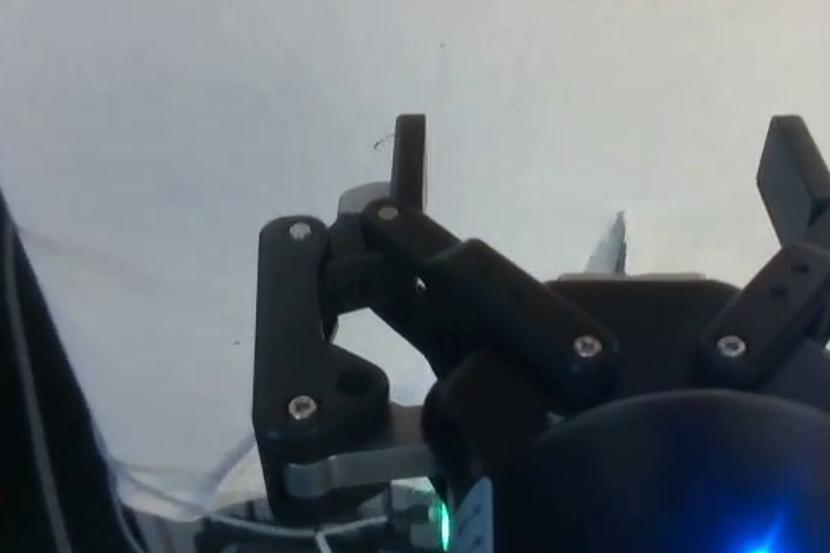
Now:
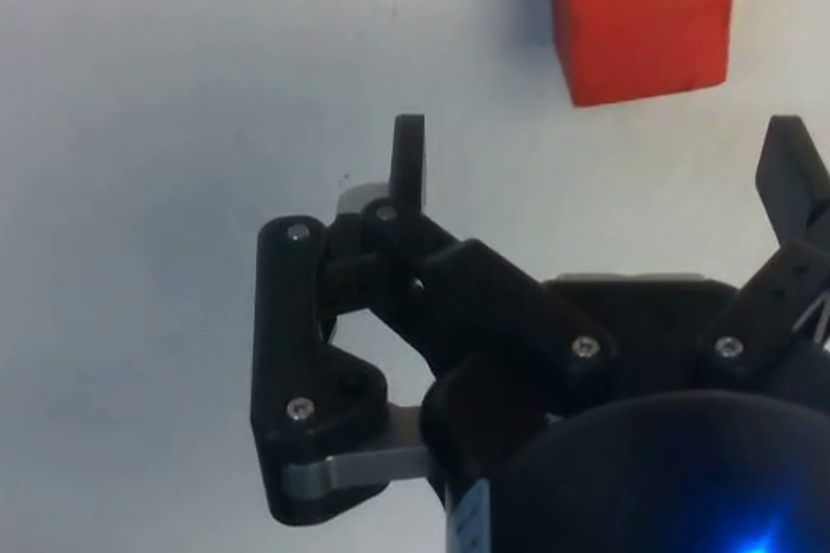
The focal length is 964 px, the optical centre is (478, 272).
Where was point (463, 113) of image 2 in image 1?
out of view
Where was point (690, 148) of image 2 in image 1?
[704, 20]
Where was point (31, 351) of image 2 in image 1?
[206, 180]
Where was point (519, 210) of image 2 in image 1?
[570, 71]
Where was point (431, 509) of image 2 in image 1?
hidden
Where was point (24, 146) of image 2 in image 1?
[207, 26]
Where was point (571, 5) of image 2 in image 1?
out of view
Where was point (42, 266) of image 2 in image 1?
[216, 115]
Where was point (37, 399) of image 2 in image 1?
[210, 217]
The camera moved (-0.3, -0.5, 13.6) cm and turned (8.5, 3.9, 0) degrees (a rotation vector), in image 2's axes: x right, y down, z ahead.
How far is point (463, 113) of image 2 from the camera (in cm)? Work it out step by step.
In image 1: out of view, so can't triangulate
Estimated depth: about 36.9 cm
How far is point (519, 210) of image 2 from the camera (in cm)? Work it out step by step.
In image 1: (570, 71)
Lens distortion: small
With the camera's turn undone = (570, 71) rotated by (-8.5, -3.9, 0) degrees = (503, 217)
Shift in x = 503 - 519 = -16 px
Pixels from centre = 503 - 478 = 25 px
Depth = (focal length * move right - pixels from centre * move ahead) / shift = (964 * (-0.3) - 25 * 13.6) / (-16) = (-289.2 - 340) / (-16) = -629.2 / (-16) = 39.3 cm
